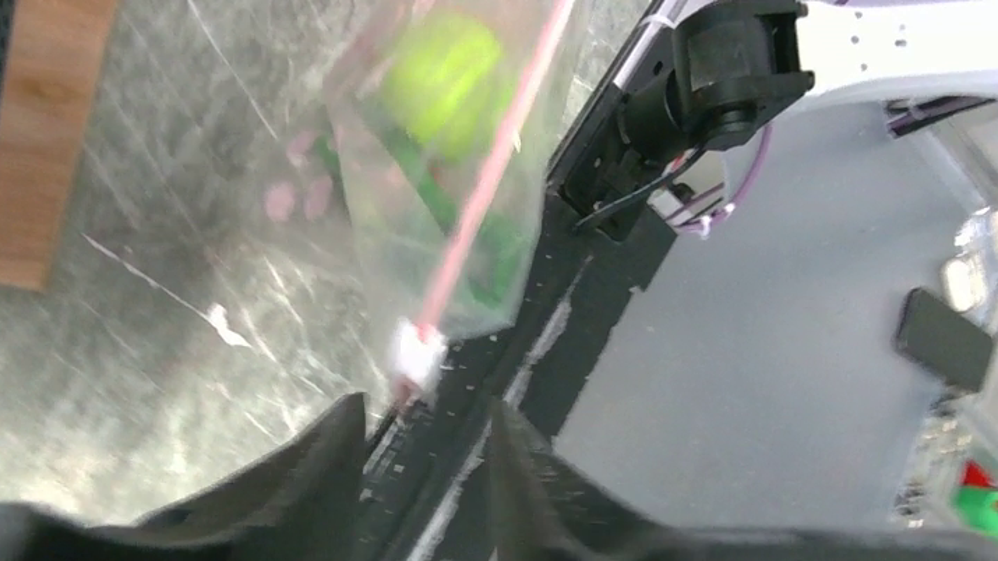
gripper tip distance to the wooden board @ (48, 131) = 33.2 cm
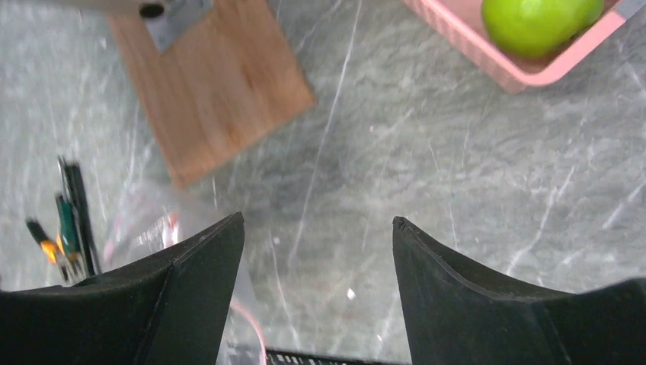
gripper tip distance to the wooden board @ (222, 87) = 30.9 cm
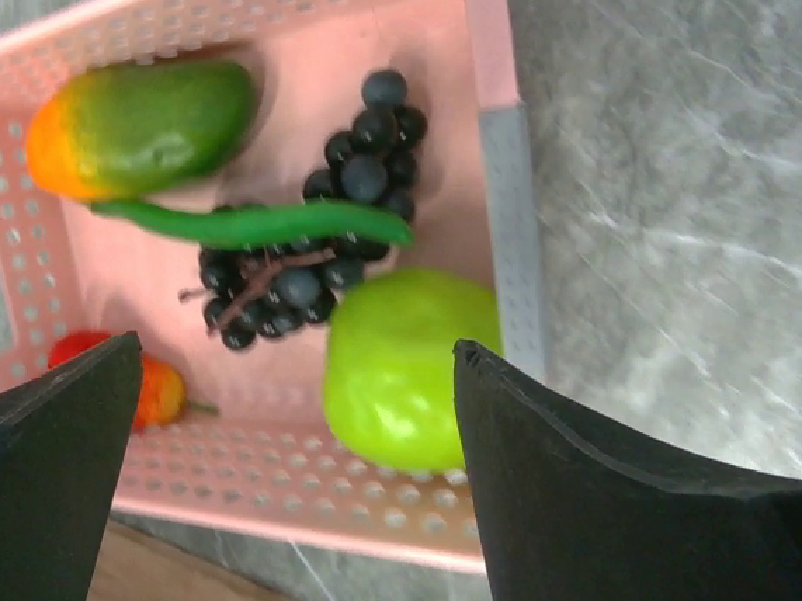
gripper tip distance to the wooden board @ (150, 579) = 31.7 cm
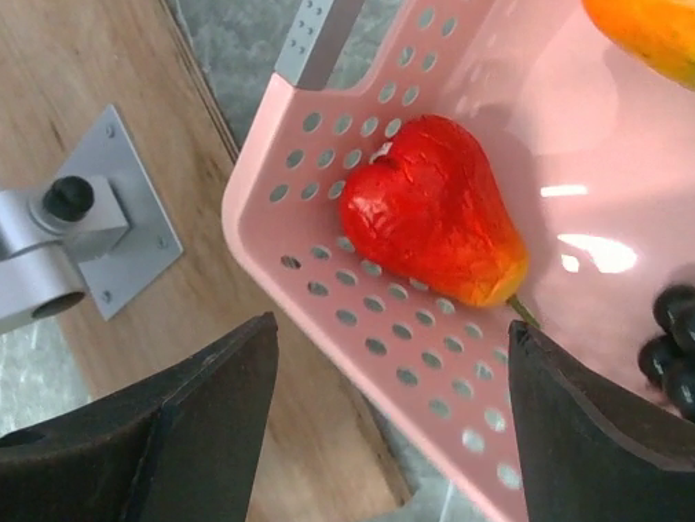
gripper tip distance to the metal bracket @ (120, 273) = 28.2 cm
